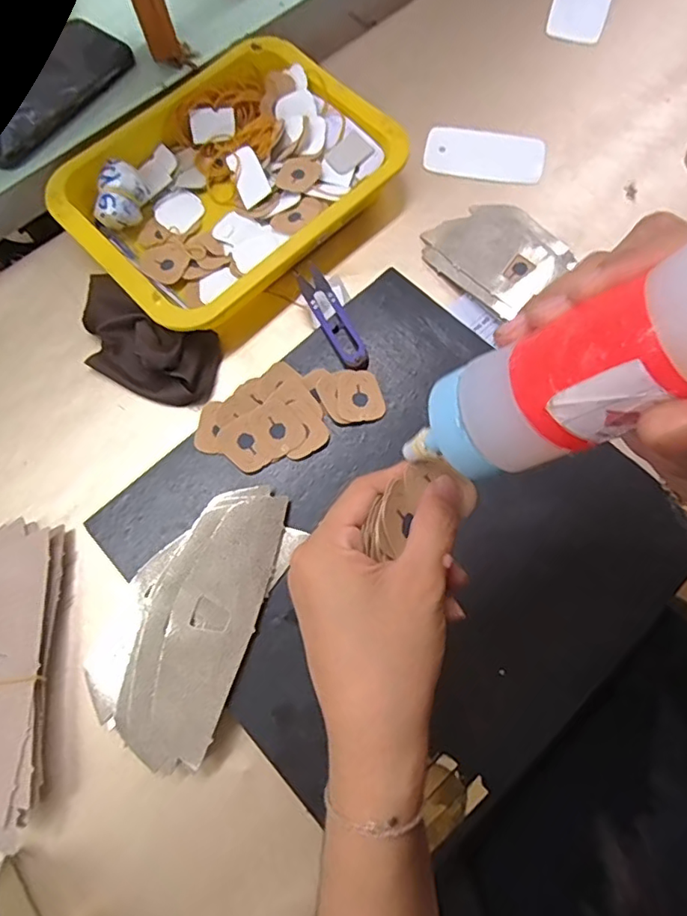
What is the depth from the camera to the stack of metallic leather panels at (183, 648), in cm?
35.7
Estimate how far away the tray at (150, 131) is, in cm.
47.0
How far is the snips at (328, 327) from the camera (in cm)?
42.4
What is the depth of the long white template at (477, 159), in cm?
49.9
